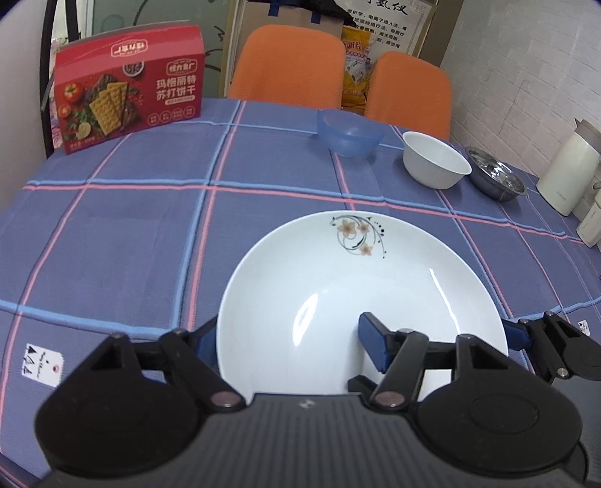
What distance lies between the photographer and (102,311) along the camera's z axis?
157mm

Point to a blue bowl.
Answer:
(349, 131)

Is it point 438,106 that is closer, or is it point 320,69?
point 320,69

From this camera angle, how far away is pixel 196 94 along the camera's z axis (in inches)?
13.87

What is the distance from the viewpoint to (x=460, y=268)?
17.6cm

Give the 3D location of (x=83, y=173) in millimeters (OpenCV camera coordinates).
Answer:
(-273, -91, 247)

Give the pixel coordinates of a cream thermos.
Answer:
(567, 173)

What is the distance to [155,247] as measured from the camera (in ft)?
0.677

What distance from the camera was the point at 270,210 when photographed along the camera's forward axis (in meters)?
0.265

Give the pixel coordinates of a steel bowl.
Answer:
(495,179)

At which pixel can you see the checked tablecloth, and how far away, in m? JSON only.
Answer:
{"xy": [112, 243], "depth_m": 0.197}

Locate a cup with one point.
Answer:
[593,221]

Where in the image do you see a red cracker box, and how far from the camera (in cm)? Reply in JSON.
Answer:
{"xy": [128, 86], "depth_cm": 27.0}

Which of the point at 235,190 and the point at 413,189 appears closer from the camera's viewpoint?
the point at 235,190

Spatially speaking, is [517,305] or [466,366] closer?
[466,366]

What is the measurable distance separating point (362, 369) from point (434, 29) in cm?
156.9

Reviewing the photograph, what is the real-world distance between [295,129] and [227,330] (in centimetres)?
36.2

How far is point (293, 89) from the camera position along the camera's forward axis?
31.33 inches

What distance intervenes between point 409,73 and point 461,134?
15.86 inches

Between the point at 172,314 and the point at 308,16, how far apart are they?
1193mm

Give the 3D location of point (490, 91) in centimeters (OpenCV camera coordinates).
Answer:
(73.5, -64.3, 82.3)

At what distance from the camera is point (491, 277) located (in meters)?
0.269

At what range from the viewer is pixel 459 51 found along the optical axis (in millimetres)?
961
